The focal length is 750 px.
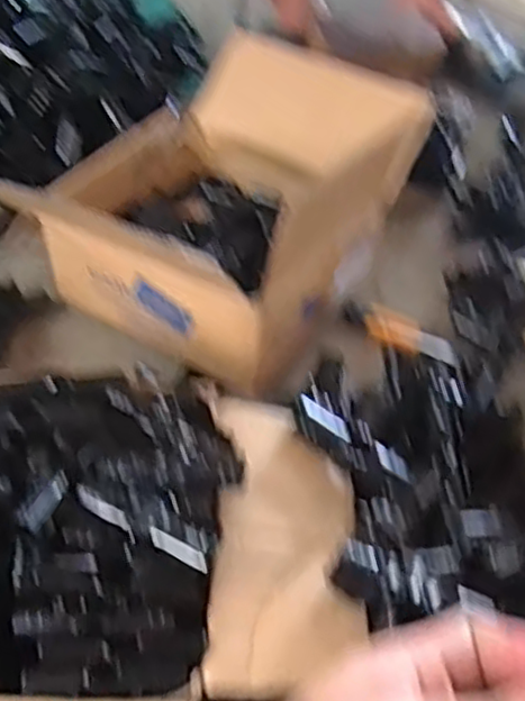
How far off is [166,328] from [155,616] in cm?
36.5

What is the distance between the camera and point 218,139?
3.487ft

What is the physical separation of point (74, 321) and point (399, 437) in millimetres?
483

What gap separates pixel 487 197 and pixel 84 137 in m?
0.613

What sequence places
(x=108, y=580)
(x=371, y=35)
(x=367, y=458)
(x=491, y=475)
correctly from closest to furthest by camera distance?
(x=108, y=580) < (x=367, y=458) < (x=491, y=475) < (x=371, y=35)

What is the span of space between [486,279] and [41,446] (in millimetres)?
634

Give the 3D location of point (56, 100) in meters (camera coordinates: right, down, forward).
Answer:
(-0.306, -0.373, 1.106)

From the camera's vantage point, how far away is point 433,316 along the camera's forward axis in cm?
101.4

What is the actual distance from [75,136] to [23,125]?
0.078m

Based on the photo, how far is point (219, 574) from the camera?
2.165 feet

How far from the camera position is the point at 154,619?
1.969 feet

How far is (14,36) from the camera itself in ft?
3.680

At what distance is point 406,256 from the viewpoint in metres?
1.072

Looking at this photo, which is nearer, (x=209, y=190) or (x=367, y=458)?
(x=367, y=458)

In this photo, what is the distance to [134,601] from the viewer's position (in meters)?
0.605

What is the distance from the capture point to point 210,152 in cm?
107.1

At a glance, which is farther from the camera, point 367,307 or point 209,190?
point 209,190

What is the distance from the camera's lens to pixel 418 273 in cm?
105.1

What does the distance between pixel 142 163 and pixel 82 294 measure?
219 mm

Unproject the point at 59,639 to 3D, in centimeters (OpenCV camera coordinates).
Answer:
(-16.4, 23.3, 60.9)

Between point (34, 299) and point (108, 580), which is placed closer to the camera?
point (108, 580)

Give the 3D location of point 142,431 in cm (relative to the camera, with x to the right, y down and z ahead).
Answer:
(-11.7, 7.9, 73.4)

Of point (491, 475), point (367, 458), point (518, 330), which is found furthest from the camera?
point (518, 330)
